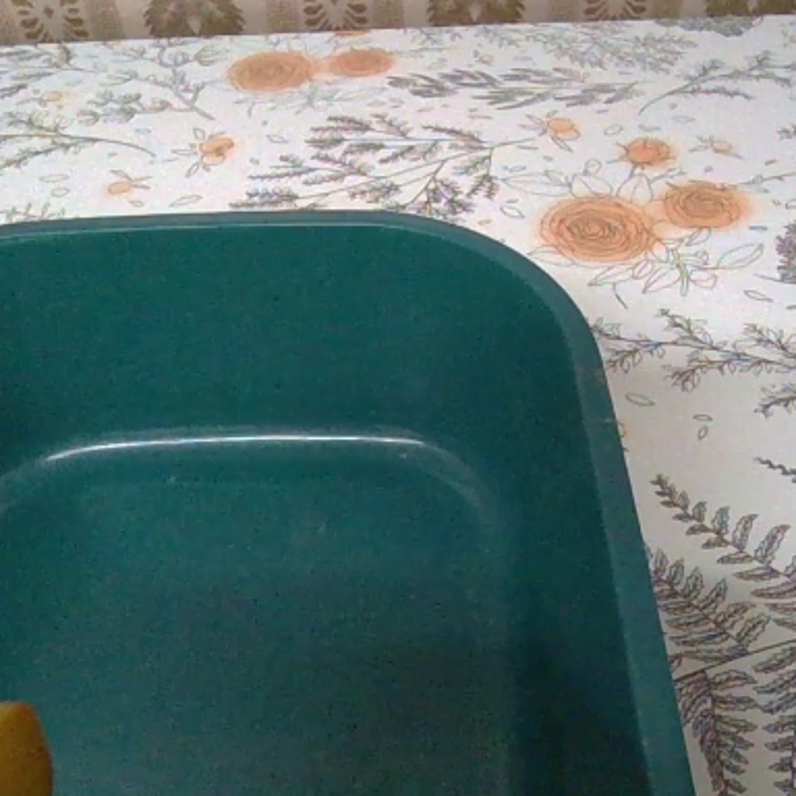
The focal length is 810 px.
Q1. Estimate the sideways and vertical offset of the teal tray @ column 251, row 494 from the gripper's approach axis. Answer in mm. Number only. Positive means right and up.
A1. -47, -28

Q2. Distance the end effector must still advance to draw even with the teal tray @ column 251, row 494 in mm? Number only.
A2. 107

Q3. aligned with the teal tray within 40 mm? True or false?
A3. false

